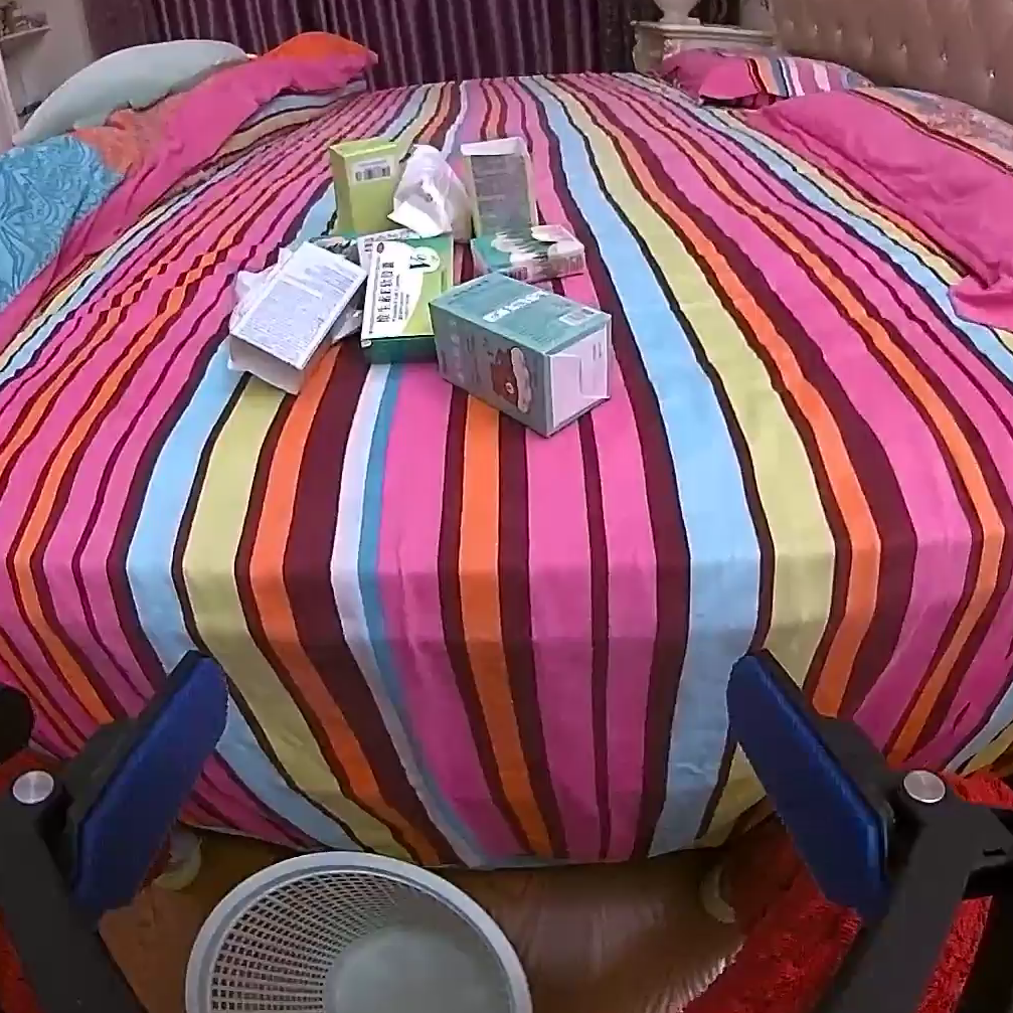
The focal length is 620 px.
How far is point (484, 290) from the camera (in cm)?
30.9
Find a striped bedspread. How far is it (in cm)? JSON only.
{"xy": [479, 634], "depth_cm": 25.9}
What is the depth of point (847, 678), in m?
0.263
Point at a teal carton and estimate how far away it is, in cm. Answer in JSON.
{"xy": [523, 347], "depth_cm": 26.6}
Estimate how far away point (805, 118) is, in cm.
70.2
